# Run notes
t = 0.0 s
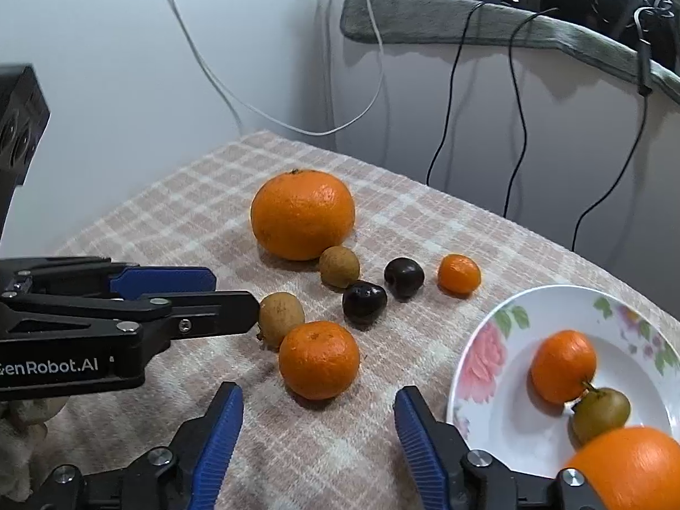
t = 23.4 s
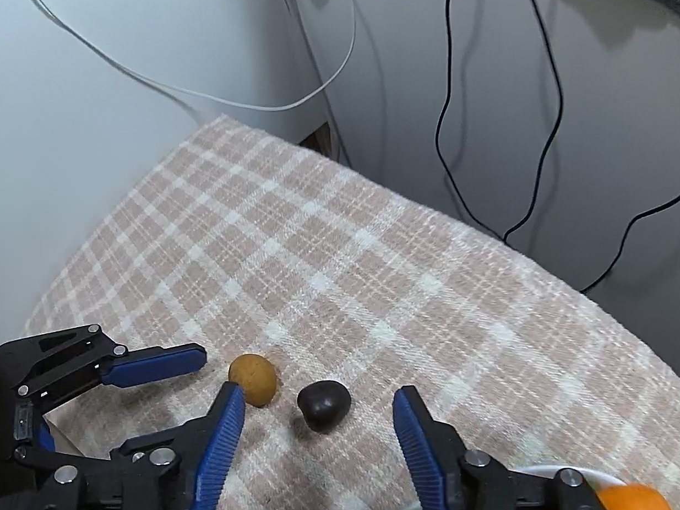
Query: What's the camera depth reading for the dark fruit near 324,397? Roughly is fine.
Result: Around 15 centimeters.
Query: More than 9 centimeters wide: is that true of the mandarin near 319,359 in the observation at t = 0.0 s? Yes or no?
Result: No.
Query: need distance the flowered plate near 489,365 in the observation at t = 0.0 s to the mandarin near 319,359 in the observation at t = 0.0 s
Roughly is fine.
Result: Around 8 centimeters.
